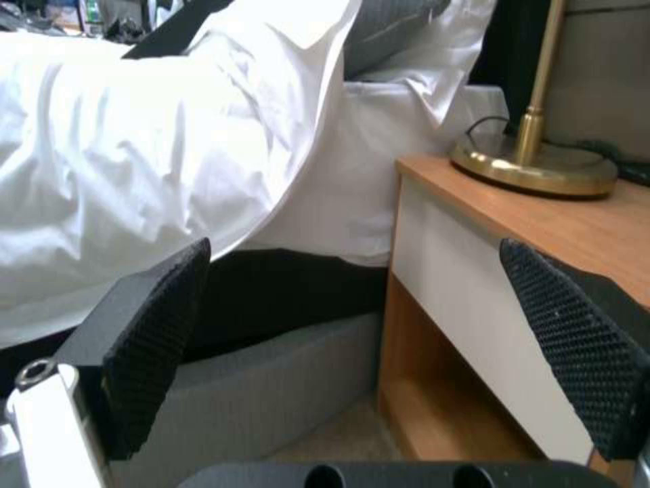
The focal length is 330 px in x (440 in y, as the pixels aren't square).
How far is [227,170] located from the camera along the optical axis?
0.447 m

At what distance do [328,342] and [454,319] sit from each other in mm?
244

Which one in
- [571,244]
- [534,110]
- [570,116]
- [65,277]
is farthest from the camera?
[570,116]

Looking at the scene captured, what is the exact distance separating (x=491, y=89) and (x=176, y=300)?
0.769 meters

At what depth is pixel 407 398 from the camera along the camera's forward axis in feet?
2.409

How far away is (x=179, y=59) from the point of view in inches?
18.84

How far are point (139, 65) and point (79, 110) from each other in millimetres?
89

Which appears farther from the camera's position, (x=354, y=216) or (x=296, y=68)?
(x=354, y=216)

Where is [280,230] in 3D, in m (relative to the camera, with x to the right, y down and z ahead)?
(-0.077, -0.016, 0.548)

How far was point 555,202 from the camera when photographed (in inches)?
18.06

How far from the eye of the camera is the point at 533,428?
1.357 feet

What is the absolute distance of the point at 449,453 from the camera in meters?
0.642

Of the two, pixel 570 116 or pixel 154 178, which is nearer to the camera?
pixel 154 178

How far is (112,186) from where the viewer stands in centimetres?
42.4

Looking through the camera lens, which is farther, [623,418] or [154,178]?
[154,178]

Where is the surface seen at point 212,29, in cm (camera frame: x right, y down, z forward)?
(-17.1, -24.0, 49.2)

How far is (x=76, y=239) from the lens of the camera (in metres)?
0.424

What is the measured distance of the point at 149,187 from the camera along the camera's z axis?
0.434m

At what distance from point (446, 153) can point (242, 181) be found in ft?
1.331

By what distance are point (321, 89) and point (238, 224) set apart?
17.7cm

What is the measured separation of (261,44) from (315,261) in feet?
0.951

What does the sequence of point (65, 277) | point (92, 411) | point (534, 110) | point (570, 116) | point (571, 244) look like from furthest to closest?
point (570, 116) > point (534, 110) > point (65, 277) > point (571, 244) > point (92, 411)

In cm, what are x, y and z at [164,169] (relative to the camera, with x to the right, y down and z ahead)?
(-21.6, -7.4, 43.6)
